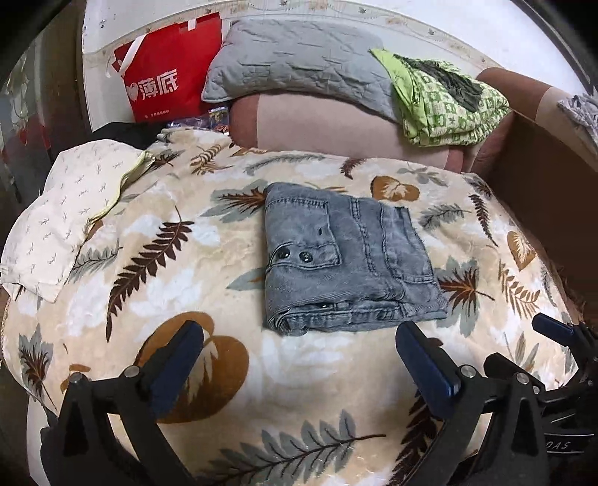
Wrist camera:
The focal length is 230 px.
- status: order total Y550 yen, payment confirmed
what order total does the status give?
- Y550 yen
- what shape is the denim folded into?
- roughly a rectangle
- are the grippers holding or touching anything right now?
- No, both grippers look open and empty.
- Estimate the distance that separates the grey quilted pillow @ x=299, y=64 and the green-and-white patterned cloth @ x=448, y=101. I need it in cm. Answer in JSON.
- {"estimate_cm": 43.4}
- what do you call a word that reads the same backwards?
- a palindrome
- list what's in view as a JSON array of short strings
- ["folded grey denim garment", "leaf-print bedspread", "grey pillow", "red bag", "green and white cloth", "white patterned cloth", "two black and blue grippers"]
